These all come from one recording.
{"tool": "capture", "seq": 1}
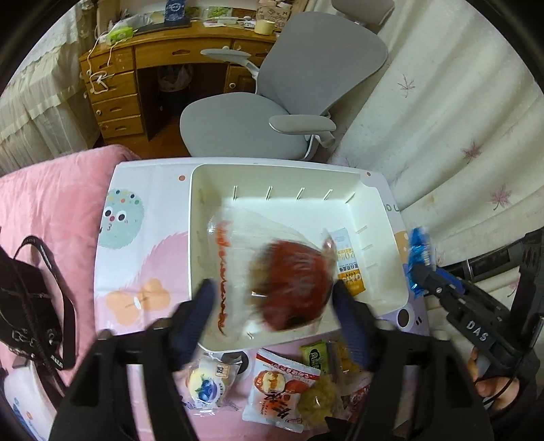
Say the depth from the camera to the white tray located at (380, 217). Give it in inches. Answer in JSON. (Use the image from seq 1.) {"answer_in": 13.2}
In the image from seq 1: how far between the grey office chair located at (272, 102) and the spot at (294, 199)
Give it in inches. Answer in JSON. {"answer_in": 26.9}
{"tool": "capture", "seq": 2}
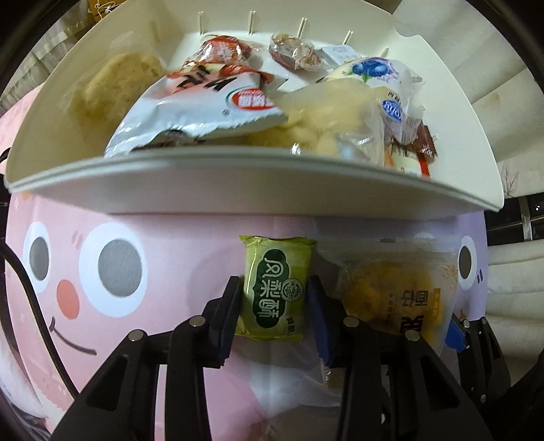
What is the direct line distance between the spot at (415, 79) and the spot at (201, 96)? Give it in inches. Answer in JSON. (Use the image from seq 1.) {"answer_in": 55.0}
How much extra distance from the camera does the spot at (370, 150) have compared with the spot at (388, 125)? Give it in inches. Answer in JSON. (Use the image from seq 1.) {"answer_in": 3.7}
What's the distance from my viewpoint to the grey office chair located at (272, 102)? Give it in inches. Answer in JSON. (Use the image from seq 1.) {"answer_in": 32.6}
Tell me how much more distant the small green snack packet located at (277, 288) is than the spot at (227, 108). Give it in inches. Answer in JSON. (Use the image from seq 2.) {"answer_in": 1.3}
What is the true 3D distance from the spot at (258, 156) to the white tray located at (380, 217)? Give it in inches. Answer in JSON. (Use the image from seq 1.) {"answer_in": 18.8}
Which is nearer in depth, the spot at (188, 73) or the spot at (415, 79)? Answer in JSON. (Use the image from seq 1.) {"answer": "spot at (415, 79)"}
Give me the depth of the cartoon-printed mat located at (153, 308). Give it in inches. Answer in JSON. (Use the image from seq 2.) {"answer_in": 4.4}
